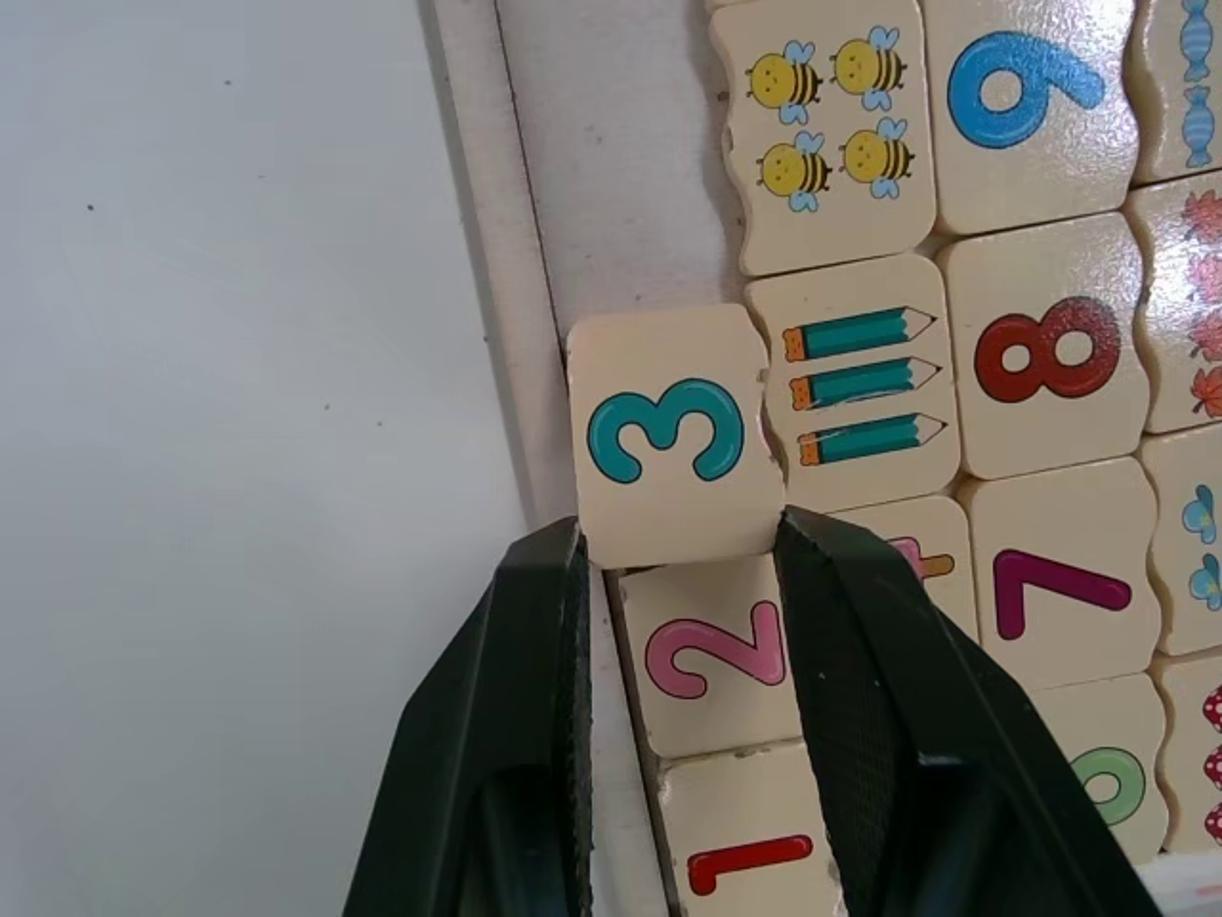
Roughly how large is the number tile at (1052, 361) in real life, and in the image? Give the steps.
Physical size ≈ 3.5 cm
Edge pixels: (1035, 227), (1066, 464)
Size in pixels = √((1066 - 1035)² + (464 - 227)²) = 239 px
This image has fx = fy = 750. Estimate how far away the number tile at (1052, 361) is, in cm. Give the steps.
Distance = focal length × physical size / size in pixels = 750 × 3.5 / 239 = 11.0 cm
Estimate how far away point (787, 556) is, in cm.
9.3
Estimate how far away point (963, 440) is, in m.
0.110
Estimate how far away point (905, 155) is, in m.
0.102
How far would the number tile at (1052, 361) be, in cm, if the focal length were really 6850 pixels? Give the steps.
Distance = focal length × physical size / size in pixels = 6850 × 3.5 / 239 = 100.3 cm
